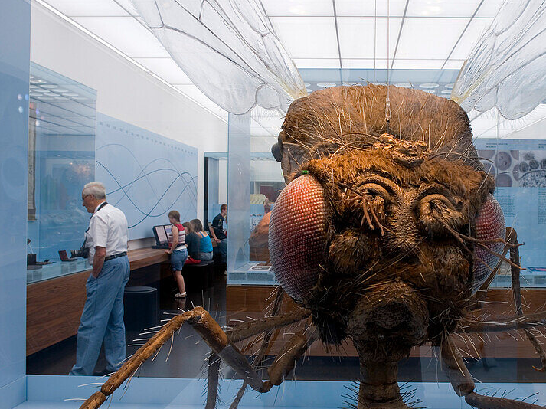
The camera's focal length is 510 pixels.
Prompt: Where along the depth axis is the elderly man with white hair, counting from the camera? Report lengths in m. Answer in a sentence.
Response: The elderly man with white hair is at a depth of 4.05 meters.

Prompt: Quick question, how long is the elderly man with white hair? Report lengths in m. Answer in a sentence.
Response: A ruler laid along the elderly man with white hair would read about 1.50 meters.

